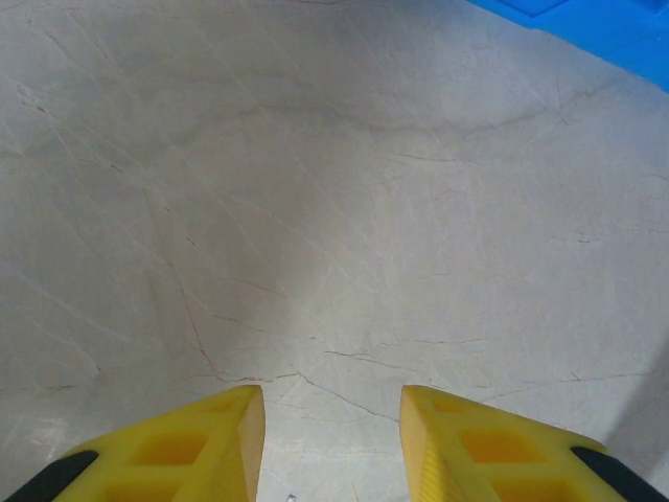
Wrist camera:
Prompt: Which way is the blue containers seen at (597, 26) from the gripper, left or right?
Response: right

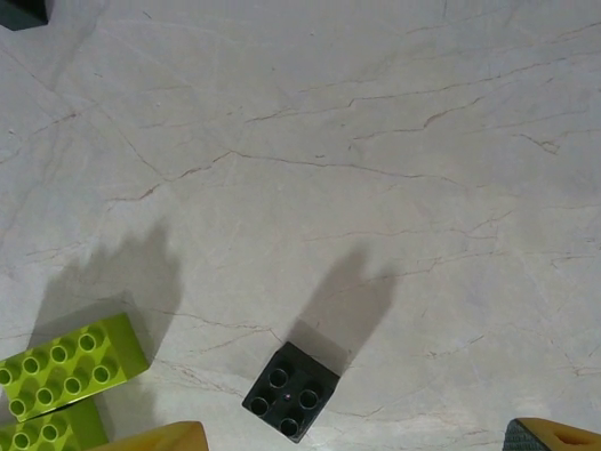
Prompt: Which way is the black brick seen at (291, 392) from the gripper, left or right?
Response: left

